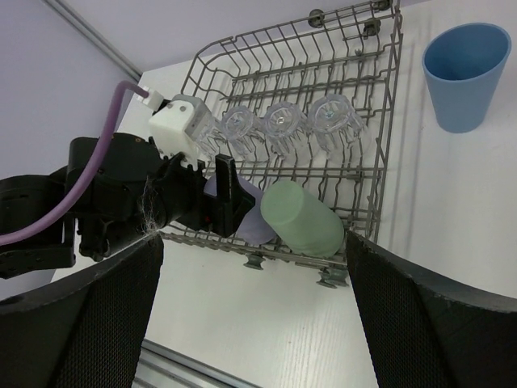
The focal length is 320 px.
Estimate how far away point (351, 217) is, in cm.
47.8
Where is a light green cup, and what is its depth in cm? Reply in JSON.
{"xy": [311, 229], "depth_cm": 39.6}
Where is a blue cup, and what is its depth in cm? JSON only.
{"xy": [464, 61], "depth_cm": 41.4}
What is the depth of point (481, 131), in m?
0.441
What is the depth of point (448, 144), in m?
0.456
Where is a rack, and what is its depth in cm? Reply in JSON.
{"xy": [340, 52], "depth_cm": 62.4}
